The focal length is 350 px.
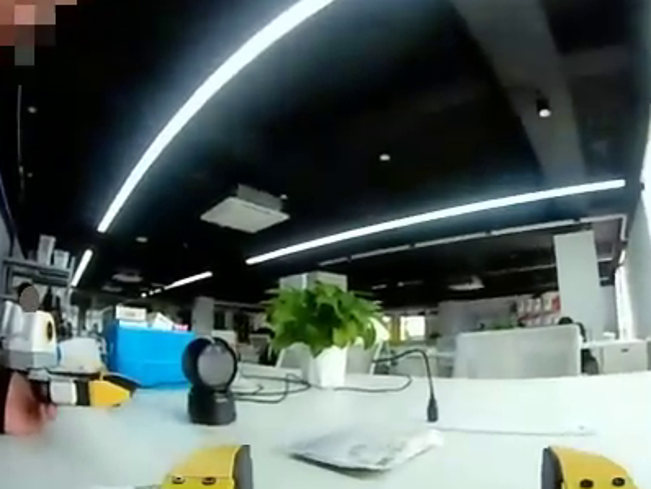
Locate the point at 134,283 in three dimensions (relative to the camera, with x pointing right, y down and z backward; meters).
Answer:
(-3.919, 0.640, -6.237)

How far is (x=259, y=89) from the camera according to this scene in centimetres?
271.8

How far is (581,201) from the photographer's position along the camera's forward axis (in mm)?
3672

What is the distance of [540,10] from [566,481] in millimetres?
2573

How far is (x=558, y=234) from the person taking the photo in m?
4.541

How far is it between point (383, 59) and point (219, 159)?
208.8 centimetres

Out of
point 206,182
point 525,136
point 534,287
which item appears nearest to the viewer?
point 525,136

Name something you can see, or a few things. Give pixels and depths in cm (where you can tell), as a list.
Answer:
- black dome-headed scanner [211,380]: 49.0 cm
- clear sheet packet [363,448]
- potted plant [321,329]: 95.2 cm

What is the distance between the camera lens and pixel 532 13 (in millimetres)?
1631

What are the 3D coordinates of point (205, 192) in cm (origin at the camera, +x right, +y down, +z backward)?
(-157.8, -69.1, -428.2)

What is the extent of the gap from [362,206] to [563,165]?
2.514 m

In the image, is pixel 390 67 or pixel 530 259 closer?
pixel 390 67

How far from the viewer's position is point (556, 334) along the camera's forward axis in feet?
2.942

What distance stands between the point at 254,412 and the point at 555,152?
359.3 cm

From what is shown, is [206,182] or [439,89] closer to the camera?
[439,89]

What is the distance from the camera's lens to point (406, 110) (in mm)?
2822

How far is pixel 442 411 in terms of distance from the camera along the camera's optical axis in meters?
0.538

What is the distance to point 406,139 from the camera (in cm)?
318.1
